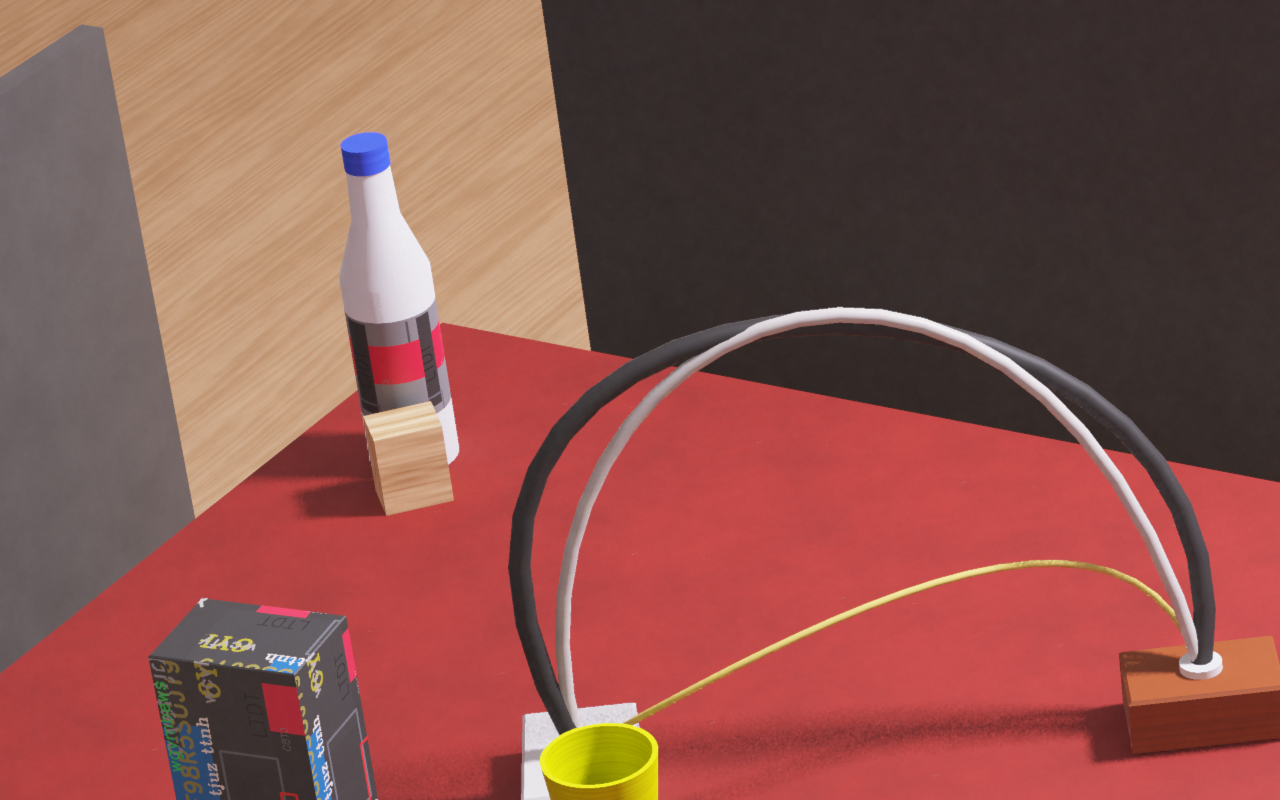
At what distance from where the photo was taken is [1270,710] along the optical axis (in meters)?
2.850

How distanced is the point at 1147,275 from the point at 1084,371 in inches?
3.96

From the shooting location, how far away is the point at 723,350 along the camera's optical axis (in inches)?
110.15

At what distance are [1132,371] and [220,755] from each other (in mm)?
881

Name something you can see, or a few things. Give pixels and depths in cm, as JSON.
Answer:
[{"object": "bottle", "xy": [389, 296], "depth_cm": 320.3}]

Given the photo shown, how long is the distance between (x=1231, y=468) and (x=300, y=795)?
34.94 inches

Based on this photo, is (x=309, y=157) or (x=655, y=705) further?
(x=309, y=157)

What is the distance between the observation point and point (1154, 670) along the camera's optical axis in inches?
113.17

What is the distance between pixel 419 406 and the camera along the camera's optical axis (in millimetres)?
3230

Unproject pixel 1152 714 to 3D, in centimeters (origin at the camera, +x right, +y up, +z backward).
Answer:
(29.5, -18.1, -285.0)

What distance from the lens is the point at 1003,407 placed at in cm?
346.0

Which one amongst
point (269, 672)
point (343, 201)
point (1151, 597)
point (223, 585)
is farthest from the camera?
point (343, 201)

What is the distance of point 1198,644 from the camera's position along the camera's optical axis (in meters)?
2.863

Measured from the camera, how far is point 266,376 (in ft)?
16.598

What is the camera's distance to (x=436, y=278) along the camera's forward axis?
521.0 cm

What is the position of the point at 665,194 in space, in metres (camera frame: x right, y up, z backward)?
(0.018, 0.147, -3.539)

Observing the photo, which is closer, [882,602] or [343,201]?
[882,602]

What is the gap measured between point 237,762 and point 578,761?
19.9 centimetres
